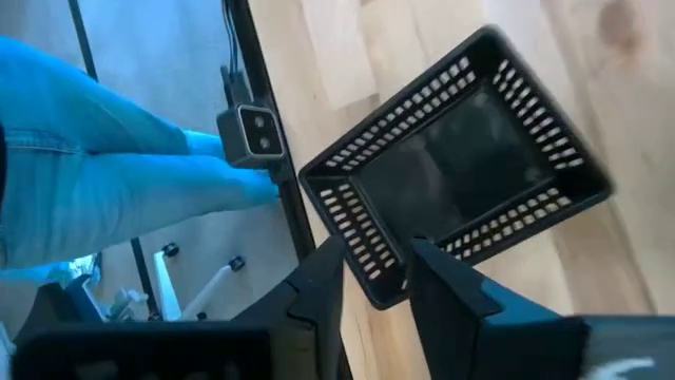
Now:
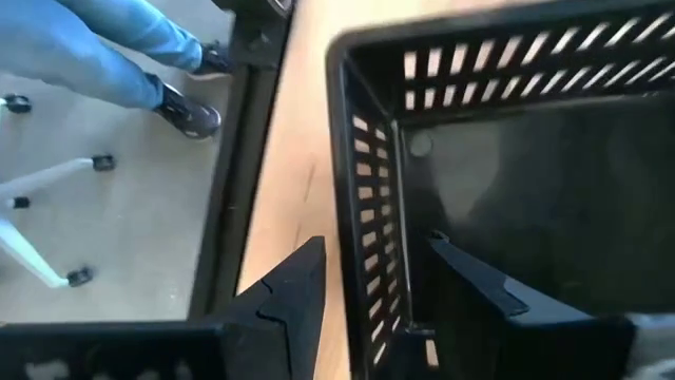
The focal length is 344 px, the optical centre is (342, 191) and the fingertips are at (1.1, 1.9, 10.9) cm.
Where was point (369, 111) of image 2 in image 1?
[329, 184]
